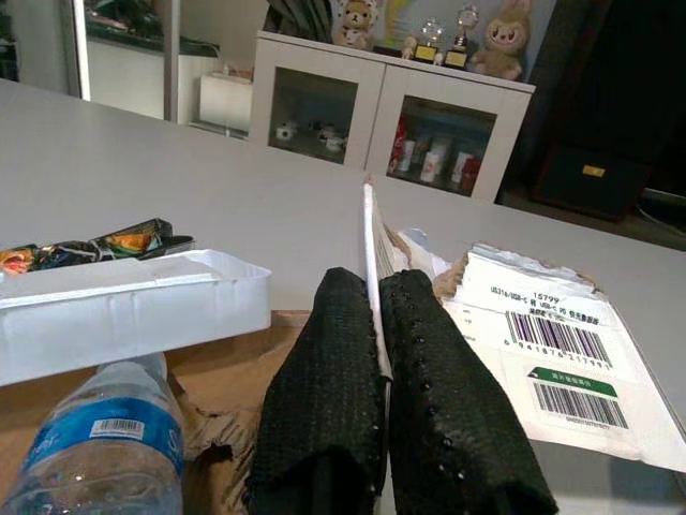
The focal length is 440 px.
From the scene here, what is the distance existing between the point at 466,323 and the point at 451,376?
0.316 ft

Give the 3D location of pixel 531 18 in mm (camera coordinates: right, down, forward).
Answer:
(506, -616, 1135)

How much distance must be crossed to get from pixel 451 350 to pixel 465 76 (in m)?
1.078

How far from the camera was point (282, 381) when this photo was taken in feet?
0.211

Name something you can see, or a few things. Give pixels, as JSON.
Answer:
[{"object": "thin white paper sheet", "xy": [370, 230]}]

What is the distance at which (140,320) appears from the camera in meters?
0.213

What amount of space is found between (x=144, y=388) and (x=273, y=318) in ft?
0.370

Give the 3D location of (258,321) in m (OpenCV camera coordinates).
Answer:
(-0.047, 0.040, 0.256)

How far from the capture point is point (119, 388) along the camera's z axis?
0.524ft

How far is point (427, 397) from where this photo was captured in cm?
6.1

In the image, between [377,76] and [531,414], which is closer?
[531,414]

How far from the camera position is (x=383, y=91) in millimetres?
1074

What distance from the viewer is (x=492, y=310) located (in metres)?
0.161

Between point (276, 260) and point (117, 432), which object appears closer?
point (117, 432)

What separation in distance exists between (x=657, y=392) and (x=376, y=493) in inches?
5.41

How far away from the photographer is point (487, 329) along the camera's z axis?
0.154 m

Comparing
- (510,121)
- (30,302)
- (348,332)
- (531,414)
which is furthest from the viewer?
(510,121)

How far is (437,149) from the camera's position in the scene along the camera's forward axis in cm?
110.5
